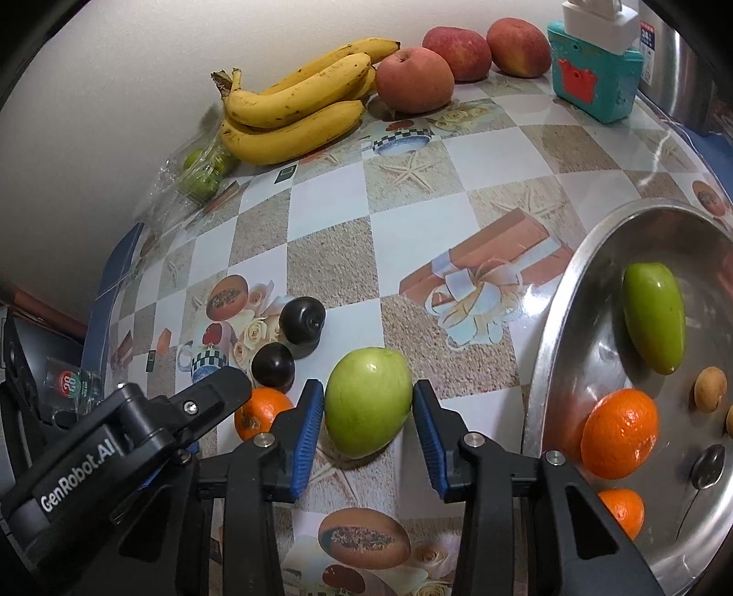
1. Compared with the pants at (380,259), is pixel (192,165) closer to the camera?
I can't spot any pants.
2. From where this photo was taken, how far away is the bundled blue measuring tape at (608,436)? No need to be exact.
The camera can't see the bundled blue measuring tape from here.
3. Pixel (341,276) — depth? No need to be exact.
Looks like 17 cm.
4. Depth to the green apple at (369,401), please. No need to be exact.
Approximately 11 cm.
